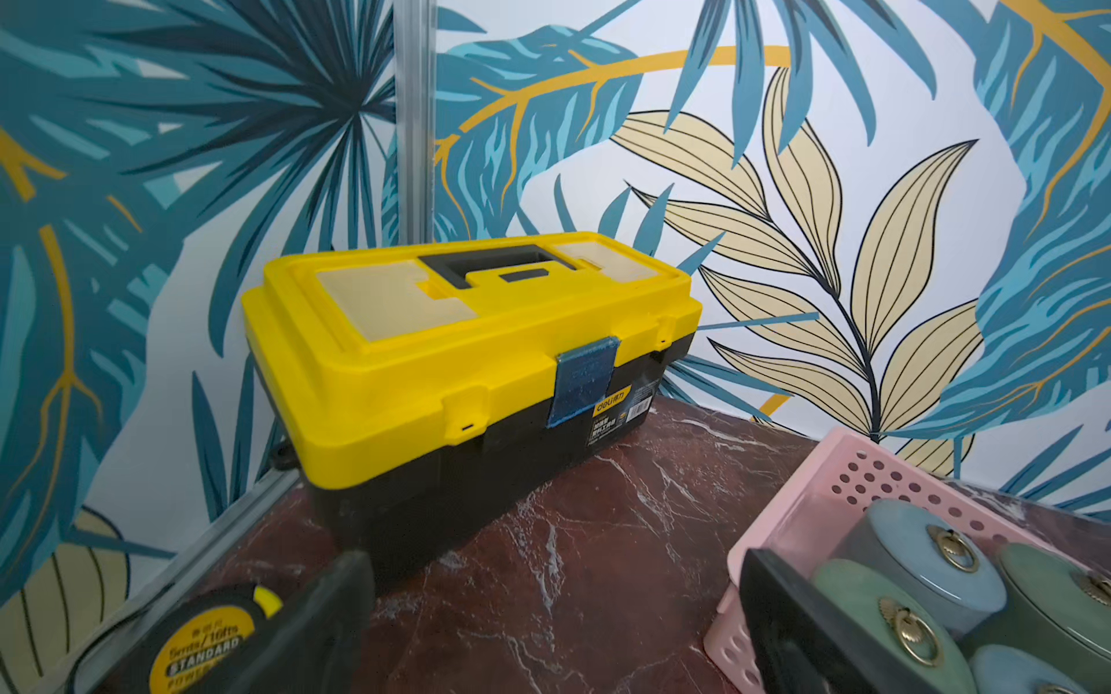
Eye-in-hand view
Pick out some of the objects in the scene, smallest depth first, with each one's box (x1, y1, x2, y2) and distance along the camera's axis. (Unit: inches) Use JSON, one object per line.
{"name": "yellow black toolbox", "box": [243, 232, 701, 589], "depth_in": 8.0}
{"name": "black yellow tape measure", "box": [126, 585, 282, 694], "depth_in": 8.1}
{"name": "round lidded container", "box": [811, 559, 977, 694], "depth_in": 8.6}
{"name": "round lidded container", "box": [834, 499, 1007, 638], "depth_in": 10.2}
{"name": "pink plastic basket", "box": [704, 429, 1062, 694], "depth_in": 16.0}

